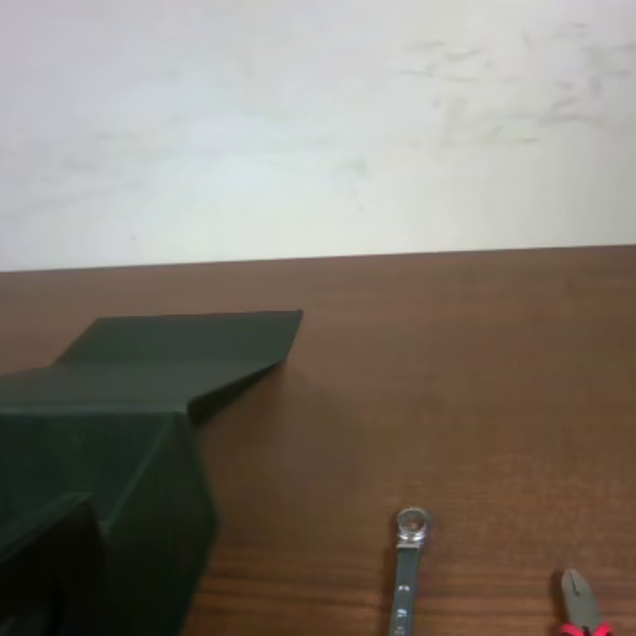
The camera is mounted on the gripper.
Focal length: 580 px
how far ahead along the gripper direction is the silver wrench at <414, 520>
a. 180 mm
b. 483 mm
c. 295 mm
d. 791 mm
a
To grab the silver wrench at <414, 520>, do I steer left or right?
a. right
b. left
a
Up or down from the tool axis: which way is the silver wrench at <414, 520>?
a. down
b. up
a
